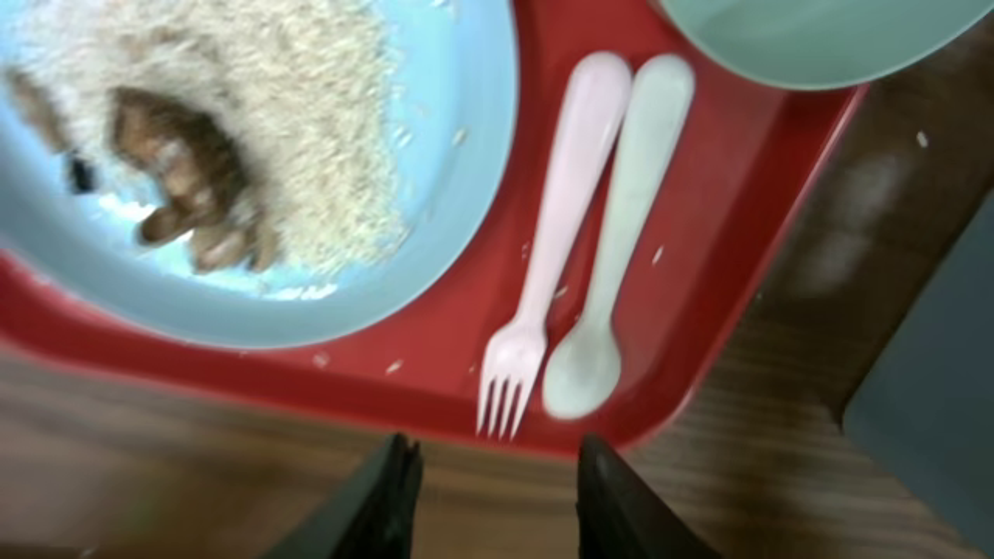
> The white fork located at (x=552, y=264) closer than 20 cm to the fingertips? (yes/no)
yes
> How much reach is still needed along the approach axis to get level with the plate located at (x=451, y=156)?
Something like 118 mm.
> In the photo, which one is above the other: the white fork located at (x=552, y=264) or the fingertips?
The white fork located at (x=552, y=264) appears above the fingertips in the photo.
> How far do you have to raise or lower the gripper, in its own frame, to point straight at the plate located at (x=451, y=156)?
Shift 31 mm up.
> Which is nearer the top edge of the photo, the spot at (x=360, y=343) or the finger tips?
The spot at (x=360, y=343) is closer to the top edge than the finger tips.
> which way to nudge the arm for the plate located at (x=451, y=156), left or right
Left, judging by the image.
